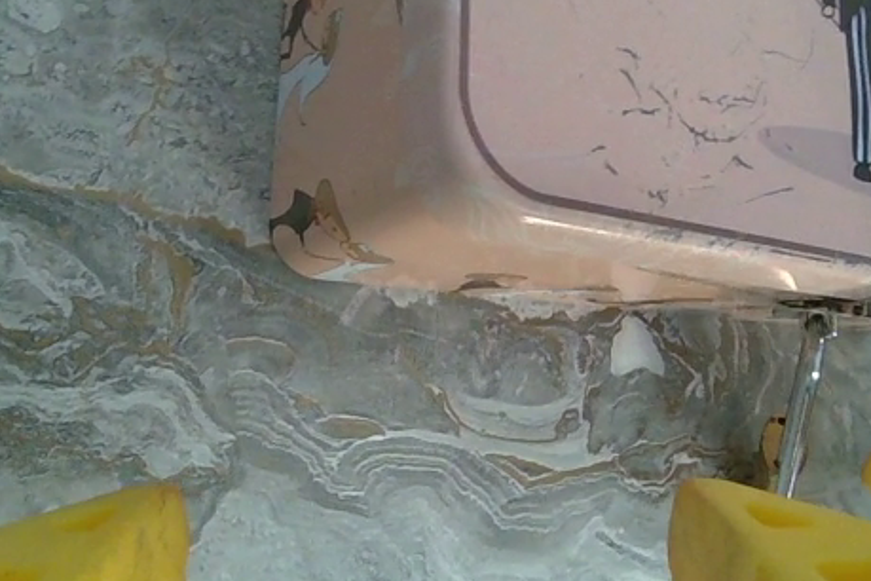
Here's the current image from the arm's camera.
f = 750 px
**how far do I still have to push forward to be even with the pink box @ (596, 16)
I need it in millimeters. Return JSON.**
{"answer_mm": 49}

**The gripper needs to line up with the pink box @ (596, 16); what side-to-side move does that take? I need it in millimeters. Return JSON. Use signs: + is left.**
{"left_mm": -26}

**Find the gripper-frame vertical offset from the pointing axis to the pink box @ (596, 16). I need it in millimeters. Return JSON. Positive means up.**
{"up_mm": 54}

